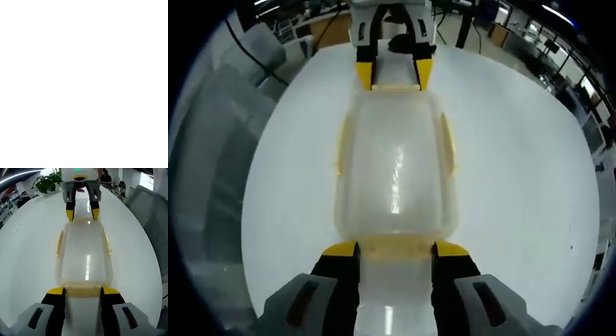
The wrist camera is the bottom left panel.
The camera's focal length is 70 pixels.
In terms of depth, which comes first from the camera: the yellow latch near (83, 292) or the spot at (136, 215)?
[1] the spot at (136, 215) [2] the yellow latch near (83, 292)
[2]

quick q: the spot at (122, 194) under 4000mm from the cam?
[1] No [2] Yes
[2]

How far apart are the yellow latch near (83, 292) and the spot at (61, 209) in real space, point to point?
[1] 734mm [2] 153mm [3] 70mm [4] 335mm
[4]

